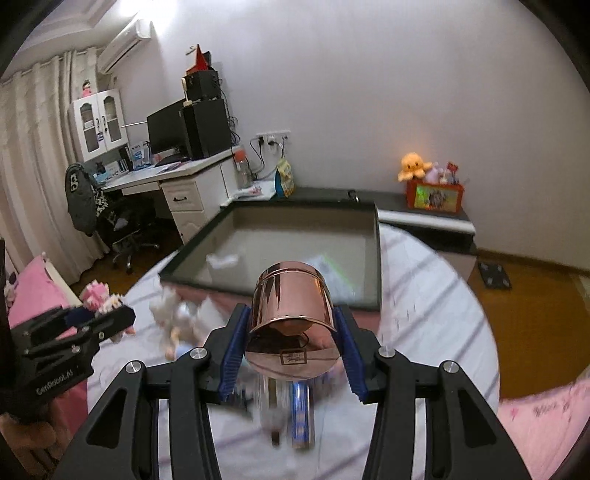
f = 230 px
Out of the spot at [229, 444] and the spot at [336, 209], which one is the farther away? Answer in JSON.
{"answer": "spot at [336, 209]"}
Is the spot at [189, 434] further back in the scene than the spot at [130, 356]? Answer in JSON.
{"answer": false}
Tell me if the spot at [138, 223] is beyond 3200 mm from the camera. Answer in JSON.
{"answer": false}
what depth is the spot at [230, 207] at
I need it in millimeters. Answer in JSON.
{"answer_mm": 436}
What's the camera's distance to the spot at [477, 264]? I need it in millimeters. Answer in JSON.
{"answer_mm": 1208}
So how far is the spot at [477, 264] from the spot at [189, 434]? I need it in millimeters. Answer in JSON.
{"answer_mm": 1786}
